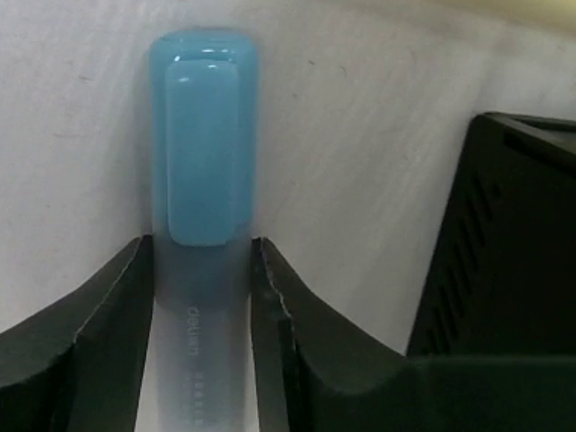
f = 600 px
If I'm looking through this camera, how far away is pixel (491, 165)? 14.4 cm
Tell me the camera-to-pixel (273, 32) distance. 13.3 cm
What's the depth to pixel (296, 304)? 10.1 cm
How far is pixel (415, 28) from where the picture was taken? 14.0 cm
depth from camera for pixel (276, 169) 14.6 cm
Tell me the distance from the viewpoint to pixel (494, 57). 14.8 cm
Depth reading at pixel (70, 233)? 14.0 cm
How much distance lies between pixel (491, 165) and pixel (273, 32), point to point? 5.9 cm
